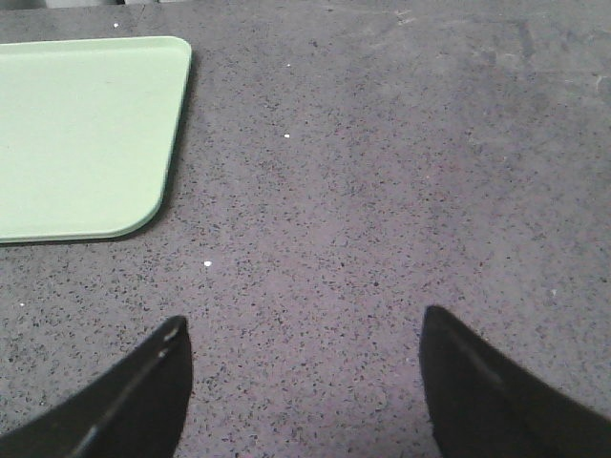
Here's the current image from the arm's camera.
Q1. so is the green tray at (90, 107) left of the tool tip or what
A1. Yep

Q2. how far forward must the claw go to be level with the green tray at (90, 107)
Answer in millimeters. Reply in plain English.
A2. The forward distance from the fingertips along the tool axis to the green tray at (90, 107) is 351 millimeters.

